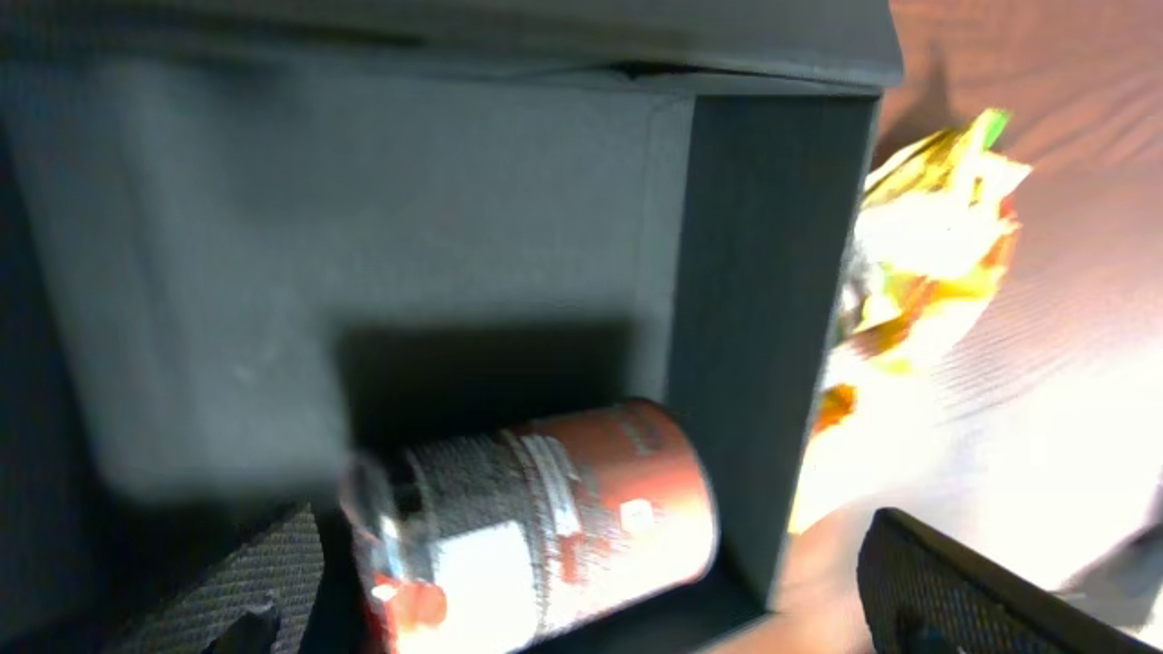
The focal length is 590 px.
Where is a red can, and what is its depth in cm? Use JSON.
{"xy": [535, 524], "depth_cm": 16.3}
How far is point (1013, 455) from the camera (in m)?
0.445
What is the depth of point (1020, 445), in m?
0.446
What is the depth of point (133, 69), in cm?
13.8
